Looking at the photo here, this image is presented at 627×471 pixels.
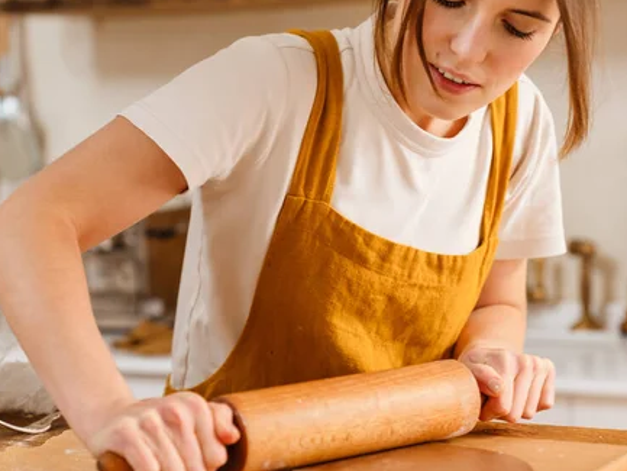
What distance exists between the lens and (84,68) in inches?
110

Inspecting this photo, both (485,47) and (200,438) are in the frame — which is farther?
(485,47)

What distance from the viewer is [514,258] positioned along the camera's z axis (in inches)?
49.7

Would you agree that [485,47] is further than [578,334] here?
No

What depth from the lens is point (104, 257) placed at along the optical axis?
2460mm

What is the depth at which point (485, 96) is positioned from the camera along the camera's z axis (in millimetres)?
1020

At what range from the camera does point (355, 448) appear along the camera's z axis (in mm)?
870

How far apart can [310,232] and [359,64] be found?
0.63 ft

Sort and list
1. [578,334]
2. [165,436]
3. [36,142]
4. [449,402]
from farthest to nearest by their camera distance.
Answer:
[36,142] → [578,334] → [449,402] → [165,436]

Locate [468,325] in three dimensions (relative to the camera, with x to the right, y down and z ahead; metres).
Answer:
(0.18, 0.11, 1.22)

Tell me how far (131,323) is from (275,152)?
4.90ft

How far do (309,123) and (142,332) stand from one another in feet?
4.51

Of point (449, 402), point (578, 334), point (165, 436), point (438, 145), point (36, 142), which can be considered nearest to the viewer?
point (165, 436)

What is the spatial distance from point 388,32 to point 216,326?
1.19 ft

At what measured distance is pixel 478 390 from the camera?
967 mm

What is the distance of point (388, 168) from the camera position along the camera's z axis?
3.64 feet

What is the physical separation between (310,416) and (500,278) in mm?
496

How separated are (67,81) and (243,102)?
1.91 metres

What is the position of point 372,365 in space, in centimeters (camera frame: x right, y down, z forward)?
(6, 14, 110)

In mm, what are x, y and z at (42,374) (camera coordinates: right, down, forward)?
(-219, 112, 839)

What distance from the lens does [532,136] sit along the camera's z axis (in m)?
1.21

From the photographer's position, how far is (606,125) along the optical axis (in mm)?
2439
